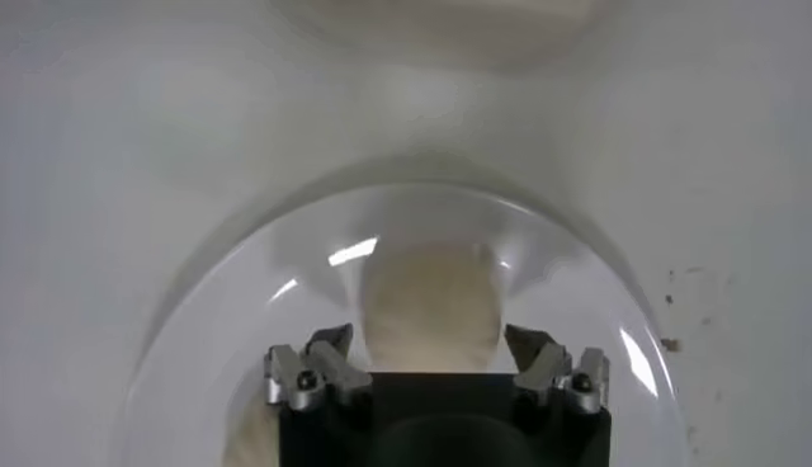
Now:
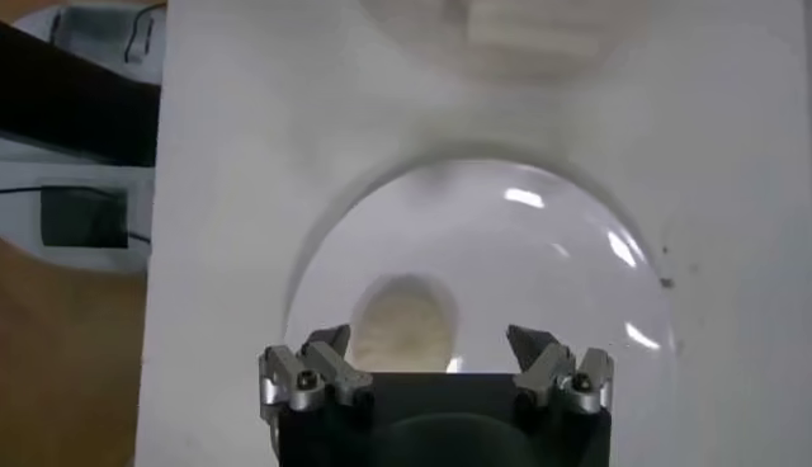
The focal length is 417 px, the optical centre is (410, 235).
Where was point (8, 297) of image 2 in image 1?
out of view
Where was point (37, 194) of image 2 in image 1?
out of view
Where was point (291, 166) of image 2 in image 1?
[137, 198]
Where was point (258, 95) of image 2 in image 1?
[88, 94]
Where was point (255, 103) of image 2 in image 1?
[84, 105]
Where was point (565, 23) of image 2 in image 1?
out of view
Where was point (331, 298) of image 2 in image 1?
[191, 390]
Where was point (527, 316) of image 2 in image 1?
hidden
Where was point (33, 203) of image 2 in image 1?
out of view
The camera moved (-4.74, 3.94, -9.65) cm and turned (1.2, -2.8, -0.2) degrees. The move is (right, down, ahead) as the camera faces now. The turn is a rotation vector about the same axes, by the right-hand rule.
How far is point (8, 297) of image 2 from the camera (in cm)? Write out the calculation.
Match in image 1: out of view, so can't triangulate
Depth ≈ 92.9 cm
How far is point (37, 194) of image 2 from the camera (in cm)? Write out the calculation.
Match in image 1: out of view, so can't triangulate
Depth ≈ 85.6 cm
